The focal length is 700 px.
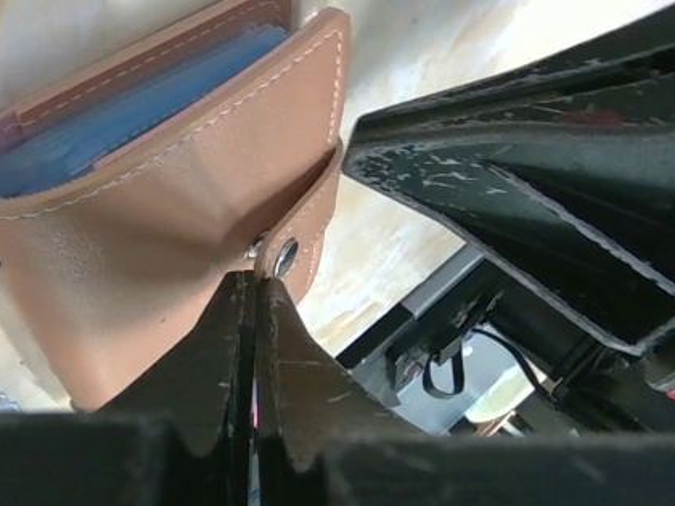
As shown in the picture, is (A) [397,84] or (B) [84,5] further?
(A) [397,84]

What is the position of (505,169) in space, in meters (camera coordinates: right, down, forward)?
(0.036, -0.018, 0.154)

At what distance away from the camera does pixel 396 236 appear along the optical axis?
11.46 inches

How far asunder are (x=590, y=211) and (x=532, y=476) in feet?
0.421

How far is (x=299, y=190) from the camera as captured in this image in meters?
0.148

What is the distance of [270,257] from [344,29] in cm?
4.8

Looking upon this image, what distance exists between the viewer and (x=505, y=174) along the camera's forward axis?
15.4 centimetres

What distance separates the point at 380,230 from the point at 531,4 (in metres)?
0.096

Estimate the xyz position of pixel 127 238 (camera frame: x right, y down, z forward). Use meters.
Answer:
(-0.036, -0.002, 0.115)

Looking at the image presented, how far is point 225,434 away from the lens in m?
0.071

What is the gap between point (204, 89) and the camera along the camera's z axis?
4.73 inches

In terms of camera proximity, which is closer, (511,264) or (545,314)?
(511,264)

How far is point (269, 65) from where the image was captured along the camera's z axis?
0.118m

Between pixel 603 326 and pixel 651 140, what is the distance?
0.053 metres

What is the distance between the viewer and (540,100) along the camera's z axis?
0.480 feet

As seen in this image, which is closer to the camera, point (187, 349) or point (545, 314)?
point (187, 349)

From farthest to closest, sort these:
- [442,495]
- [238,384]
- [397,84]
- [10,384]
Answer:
1. [397,84]
2. [10,384]
3. [238,384]
4. [442,495]

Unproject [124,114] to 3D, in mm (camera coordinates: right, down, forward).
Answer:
(-36, -23, 113)

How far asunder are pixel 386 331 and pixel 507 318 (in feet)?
0.288

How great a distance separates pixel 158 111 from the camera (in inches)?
4.54

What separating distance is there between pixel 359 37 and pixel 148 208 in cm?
8.0

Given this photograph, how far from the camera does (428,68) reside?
20.6cm

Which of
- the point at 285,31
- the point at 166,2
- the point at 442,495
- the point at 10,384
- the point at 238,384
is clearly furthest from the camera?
the point at 10,384
